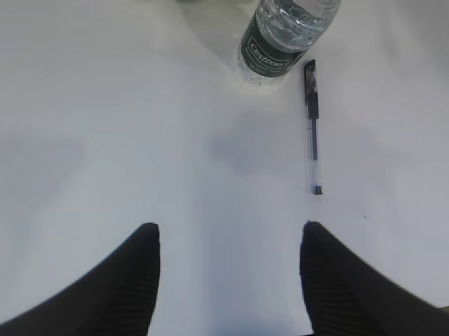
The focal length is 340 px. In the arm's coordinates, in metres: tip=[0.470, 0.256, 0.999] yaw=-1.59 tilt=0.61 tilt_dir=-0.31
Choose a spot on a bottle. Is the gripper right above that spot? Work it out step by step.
Bottle: pixel (280, 36)
Where the gripper would land: (180, 236)
Gap right in the picture ~ 0.069 m
Gap up in the picture ~ 0.164 m
Picture right, in the arm's axes = (cos(yaw), sin(yaw)) = (cos(-1.59), sin(-1.59)) = (-0.019, -1.000)
Picture up, in the arm's axes = (-sin(yaw), cos(yaw)) = (1.000, -0.019)
Move = gap right * picture right + gap up * picture up = 0.069 * (-0.019, -1.000) + 0.164 * (1.000, -0.019) = (0.163, -0.072) m
Goal = tip + move = (0.470, 0.256) + (0.163, -0.072) = (0.633, 0.184) m
Distance to move = sqrt(0.163**2 + (-0.072)**2) = 0.178 m
Lined up (within 0.02 m)? 0.178 >= 0.02, so no
